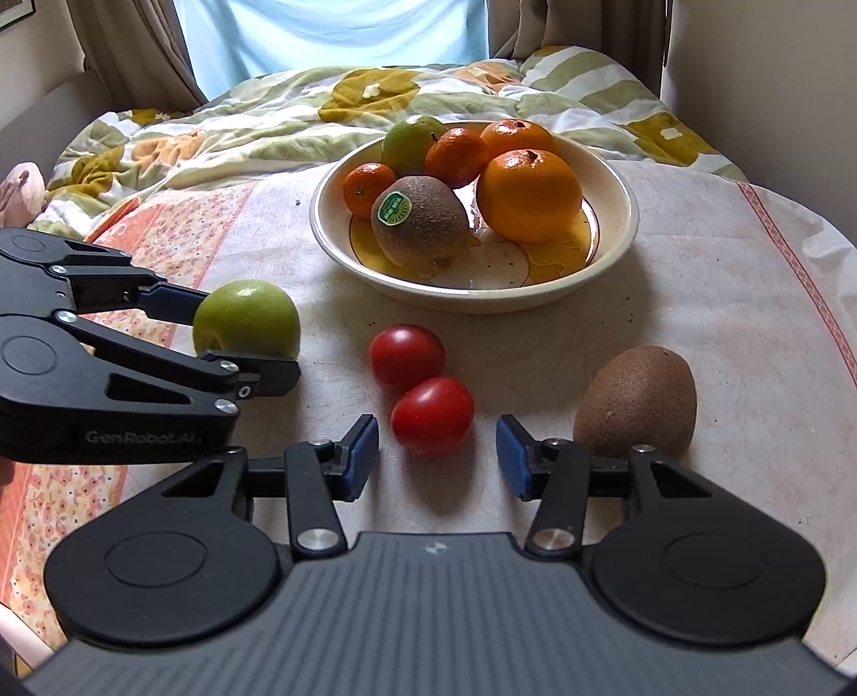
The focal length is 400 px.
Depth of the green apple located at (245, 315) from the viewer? About 16.1 centimeters
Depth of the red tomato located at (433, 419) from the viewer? About 13.1 centimeters
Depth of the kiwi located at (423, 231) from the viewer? About 19.5 centimeters
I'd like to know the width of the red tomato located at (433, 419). About 3.1 centimeters
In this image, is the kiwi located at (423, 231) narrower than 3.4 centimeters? No
